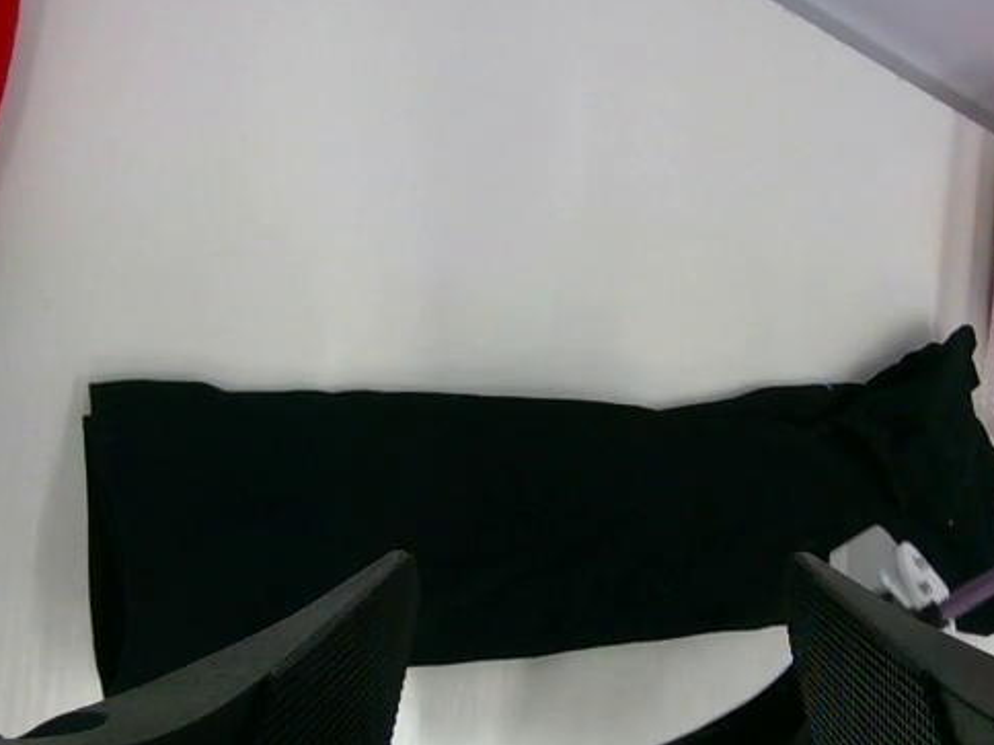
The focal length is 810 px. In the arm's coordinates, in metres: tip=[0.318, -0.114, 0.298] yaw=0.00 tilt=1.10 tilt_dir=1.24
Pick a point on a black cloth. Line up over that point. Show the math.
Black cloth: pixel (565, 526)
Where the gripper would land: (291, 574)
Error right in the image ≈ 0.146 m
Error up in the image ≈ 0.027 m
Image right, in the arm's axes = (cos(yaw), sin(yaw)) = (cos(0.00), sin(0.00)) = (1.000, 0.000)
Image up, in the arm's axes = (-sin(yaw), cos(yaw)) = (0.000, 1.000)
Move = error right × image right + error up × image up = 0.146 × (1.000, 0.000) + 0.027 × (0.000, 1.000) = (0.146, 0.027) m
New position = tip + move = (0.318, -0.114) + (0.146, 0.027) = (0.464, -0.087) m
Distance to move = √(0.146² + 0.027²) = 0.148 m
Lined up before moving (within 0.02 m)? 0.148 ≥ 0.02, so no
